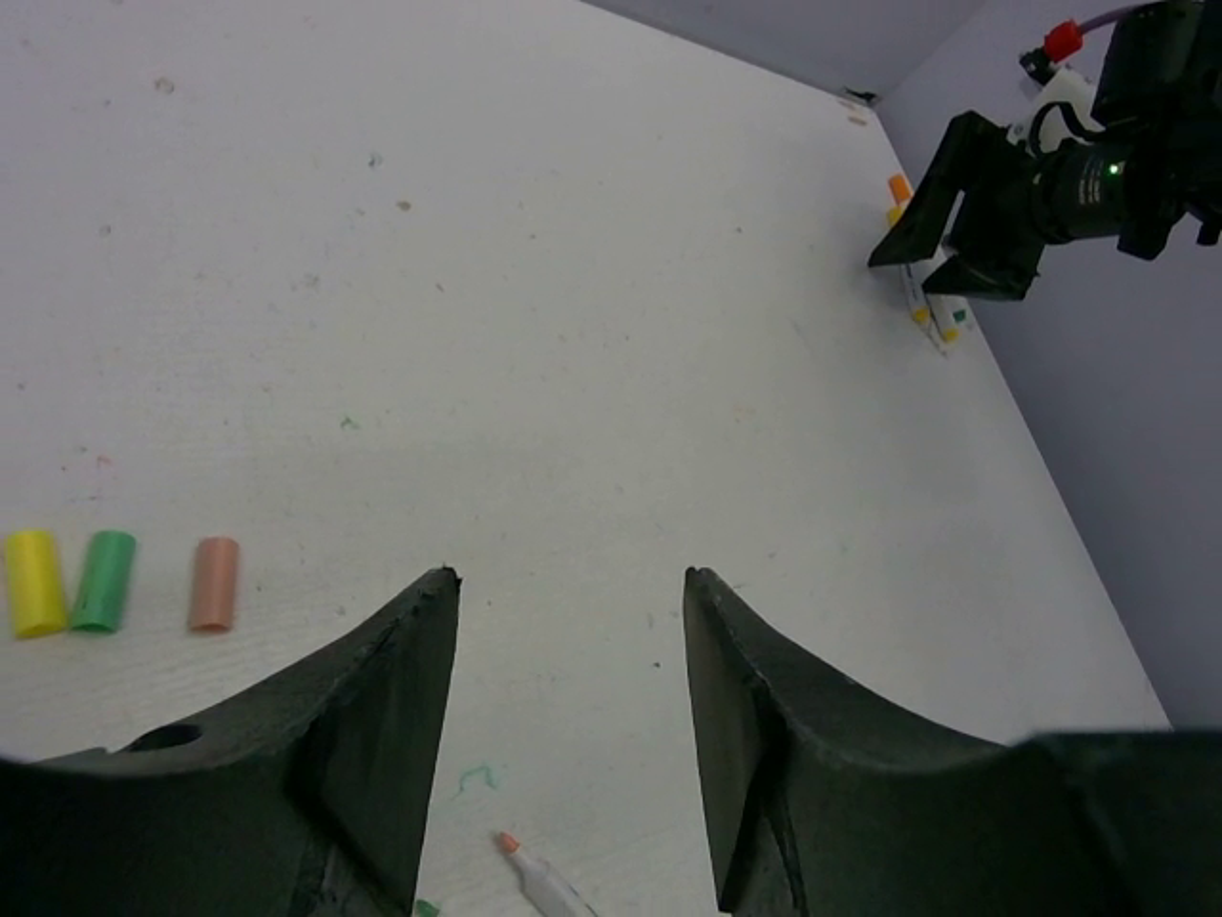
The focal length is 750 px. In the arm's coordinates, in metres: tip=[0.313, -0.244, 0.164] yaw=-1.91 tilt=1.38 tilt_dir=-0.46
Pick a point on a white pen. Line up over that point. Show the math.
White pen: at (545, 887)
Where the gripper would land: (373, 715)
Offset right in the picture ≈ 0.072 m
Offset up in the picture ≈ -0.054 m
Picture right, in the arm's axes = (cos(yaw), sin(yaw)) = (cos(-1.91), sin(-1.91)) = (-0.333, -0.943)
Picture up, in the arm's axes = (-sin(yaw), cos(yaw)) = (0.943, -0.333)
Move = offset right × picture right + offset up × picture up = 0.072 × (-0.333, -0.943) + (-0.054) × (0.943, -0.333) = (-0.075, -0.050) m
Target = tip + move = (0.313, -0.244) + (-0.075, -0.050) = (0.238, -0.294) m
Length of the move = √((-0.075)² + (-0.050)²) = 0.090 m
Lined up already (within 0.02 m)? 0.090 ≥ 0.02, so no
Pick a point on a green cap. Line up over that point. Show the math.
Green cap: at (111, 549)
Where the gripper would land: (373, 715)
Offset right in the picture ≈ -0.091 m
Offset up in the picture ≈ 0.040 m
Picture right, in the arm's axes = (cos(yaw), sin(yaw)) = (cos(-1.91), sin(-1.91)) = (-0.333, -0.943)
Picture up, in the arm's axes = (-sin(yaw), cos(yaw)) = (0.943, -0.333)
Move = offset right × picture right + offset up × picture up = -0.091 × (-0.333, -0.943) + 0.040 × (0.943, -0.333) = (0.068, 0.072) m
Target = tip + move = (0.313, -0.244) + (0.068, 0.072) = (0.381, -0.172) m
Length of the move = √(0.068² + 0.072²) = 0.099 m
Lined up already (within 0.02 m)? 0.099 ≥ 0.02, so no
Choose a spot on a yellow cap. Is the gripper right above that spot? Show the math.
Yellow cap: at (35, 591)
Where the gripper would land: (373, 715)
Offset right in the picture ≈ -0.106 m
Offset up in the picture ≈ 0.024 m
Picture right, in the arm's axes = (cos(yaw), sin(yaw)) = (cos(-1.91), sin(-1.91)) = (-0.333, -0.943)
Picture up, in the arm's axes = (-sin(yaw), cos(yaw)) = (0.943, -0.333)
Move = offset right × picture right + offset up × picture up = -0.106 × (-0.333, -0.943) + 0.024 × (0.943, -0.333) = (0.058, 0.092) m
Target = tip + move = (0.313, -0.244) + (0.058, 0.092) = (0.371, -0.152) m
Length of the move = √(0.058² + 0.092²) = 0.109 m
Lined up (within 0.02 m)? 0.109 ≥ 0.02, so no
